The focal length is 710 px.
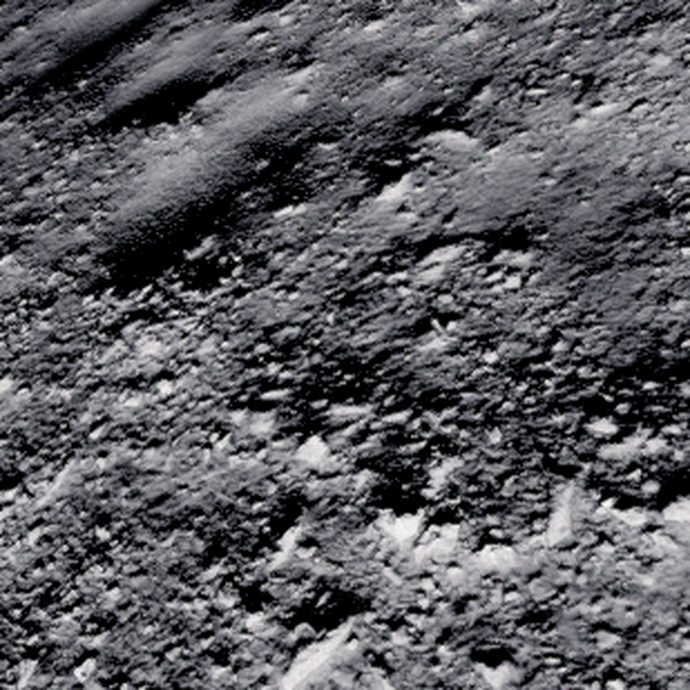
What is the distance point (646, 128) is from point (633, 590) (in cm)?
122

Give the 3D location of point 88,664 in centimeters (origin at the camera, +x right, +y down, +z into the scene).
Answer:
(-61, 72, 180)

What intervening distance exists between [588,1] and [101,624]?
95.5 inches

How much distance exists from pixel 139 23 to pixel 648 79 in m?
3.04

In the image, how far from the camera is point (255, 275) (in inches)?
90.2

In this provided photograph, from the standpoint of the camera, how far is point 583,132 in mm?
2090

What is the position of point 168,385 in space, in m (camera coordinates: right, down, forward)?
(-0.54, 0.11, 2.18)

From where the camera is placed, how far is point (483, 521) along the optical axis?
5.35ft

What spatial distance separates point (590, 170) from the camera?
2008 mm

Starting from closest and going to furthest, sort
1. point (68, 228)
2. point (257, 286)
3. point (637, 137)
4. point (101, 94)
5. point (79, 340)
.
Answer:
point (637, 137), point (257, 286), point (79, 340), point (68, 228), point (101, 94)

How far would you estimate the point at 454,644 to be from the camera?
1.54 m

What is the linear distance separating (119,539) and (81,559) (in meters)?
0.12

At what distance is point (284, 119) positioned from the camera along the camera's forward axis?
107 inches

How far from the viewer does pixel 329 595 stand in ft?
5.48

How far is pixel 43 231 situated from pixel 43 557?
1.50 metres

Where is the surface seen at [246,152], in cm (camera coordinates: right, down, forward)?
(-39, -76, 270)

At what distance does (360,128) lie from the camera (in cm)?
250

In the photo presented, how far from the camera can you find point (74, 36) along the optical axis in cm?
424

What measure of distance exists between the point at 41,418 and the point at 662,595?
1.77 m

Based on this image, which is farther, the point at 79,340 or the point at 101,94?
the point at 101,94

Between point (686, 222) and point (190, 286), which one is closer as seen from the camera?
point (686, 222)

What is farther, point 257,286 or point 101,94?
point 101,94

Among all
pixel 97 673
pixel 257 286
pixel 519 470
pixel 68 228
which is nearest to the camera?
pixel 519 470
